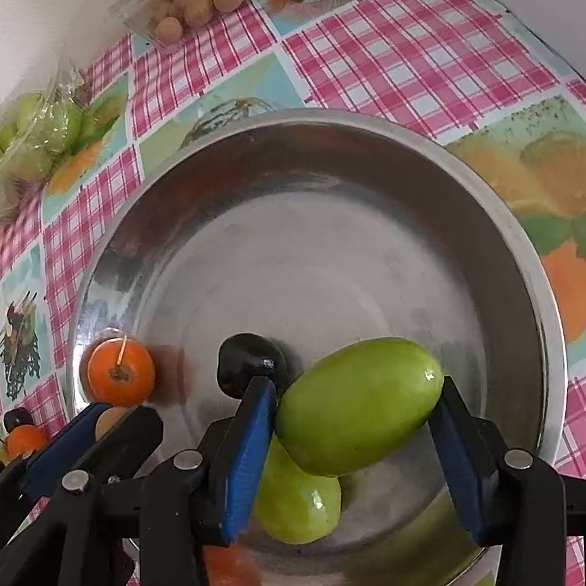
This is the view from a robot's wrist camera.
Jaw opening for the green oval fruit near [358, 404]?

0.034 m

How far away from the viewer does the green oval fruit near [358, 404] sit?

0.101 m

